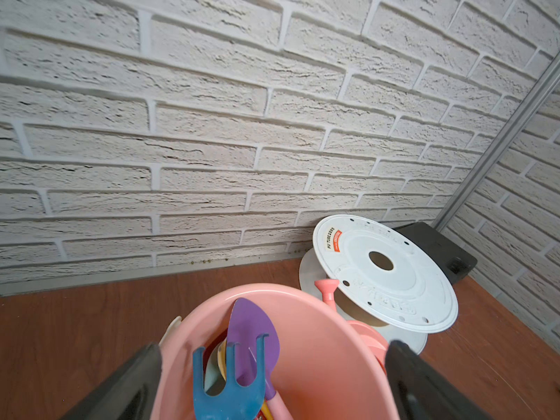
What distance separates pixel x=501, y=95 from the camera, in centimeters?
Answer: 61.1 centimeters.
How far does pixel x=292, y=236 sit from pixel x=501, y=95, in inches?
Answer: 24.4 inches.
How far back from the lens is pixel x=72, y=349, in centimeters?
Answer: 32.5 centimeters.
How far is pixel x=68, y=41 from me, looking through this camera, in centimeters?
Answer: 26.2 centimeters.
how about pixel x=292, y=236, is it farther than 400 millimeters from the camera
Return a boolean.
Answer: True
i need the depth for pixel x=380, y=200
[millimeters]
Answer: 662 millimeters.
